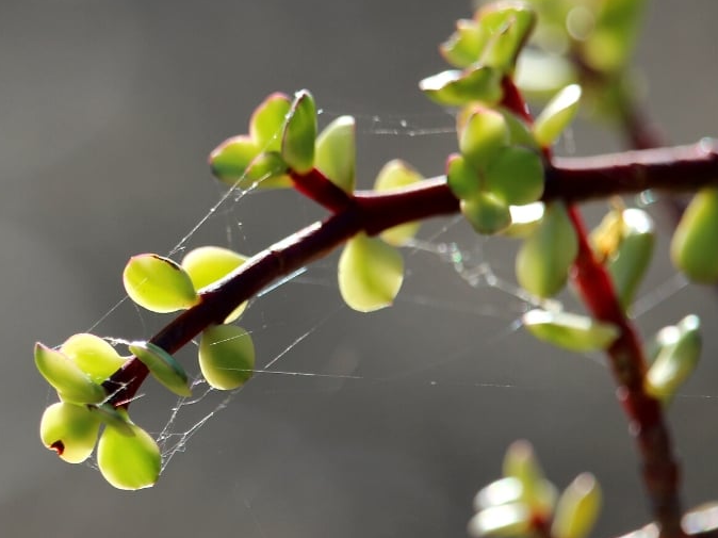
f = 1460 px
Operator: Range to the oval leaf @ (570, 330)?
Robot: It's 198 mm away.
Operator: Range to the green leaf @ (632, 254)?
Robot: It's 202 mm away.
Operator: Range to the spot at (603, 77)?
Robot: It's 284 mm away.
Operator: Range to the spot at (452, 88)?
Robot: It's 187 mm away.
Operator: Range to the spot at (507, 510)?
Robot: It's 246 mm away.
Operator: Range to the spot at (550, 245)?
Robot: It's 191 mm away.
